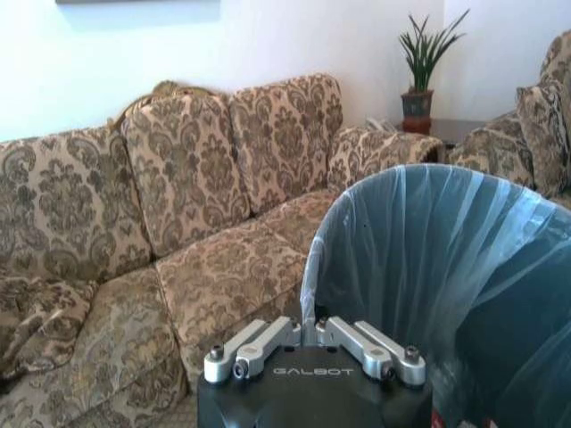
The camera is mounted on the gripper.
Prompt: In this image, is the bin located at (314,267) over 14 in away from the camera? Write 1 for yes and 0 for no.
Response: 0

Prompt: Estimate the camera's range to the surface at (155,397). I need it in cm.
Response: 90.8 cm.

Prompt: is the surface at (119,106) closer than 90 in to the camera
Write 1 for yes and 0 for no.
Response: 1

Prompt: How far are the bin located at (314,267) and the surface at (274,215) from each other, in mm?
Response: That's roughly 1426 mm.

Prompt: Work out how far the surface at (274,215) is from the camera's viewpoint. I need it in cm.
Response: 162.2 cm or so.

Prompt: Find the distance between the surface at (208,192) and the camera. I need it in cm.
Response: Roughly 152.9 cm.

